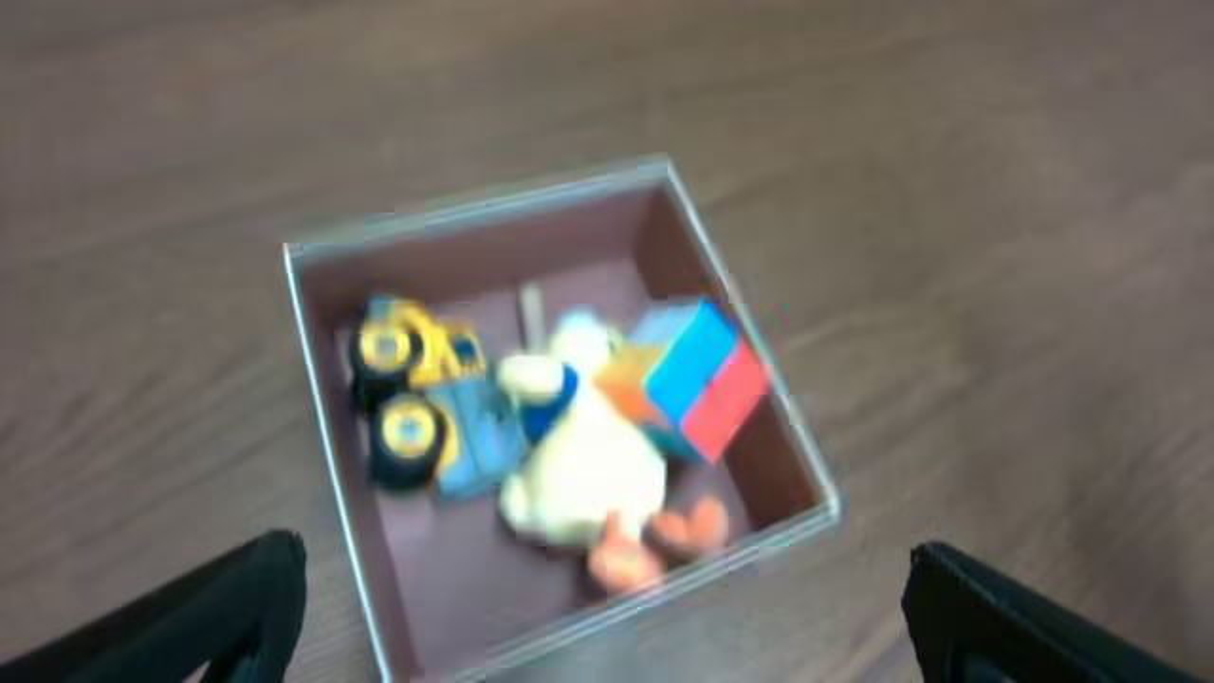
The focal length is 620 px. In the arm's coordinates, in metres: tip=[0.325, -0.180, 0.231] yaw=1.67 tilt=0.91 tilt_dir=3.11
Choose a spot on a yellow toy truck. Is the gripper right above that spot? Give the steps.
Yellow toy truck: at (410, 380)
Where the gripper would land: (525, 608)
Gap right in the image ≈ -0.062 m
Gap up in the image ≈ 0.095 m
Image right, in the arm's axes = (cos(yaw), sin(yaw)) = (cos(1.67), sin(1.67)) = (-0.099, 0.995)
Image up, in the arm's axes = (-sin(yaw), cos(yaw)) = (-0.995, -0.099)
Move = gap right × image right + gap up × image up = -0.062 × (-0.099, 0.995) + 0.095 × (-0.995, -0.099) = (-0.088, -0.071) m
Goal = tip + move = (0.325, -0.180) + (-0.088, -0.071) = (0.237, -0.251) m
Distance to move = √((-0.088)² + (-0.071)²) = 0.113 m
Lined up (within 0.02 m)? 0.113 ≥ 0.02, so no
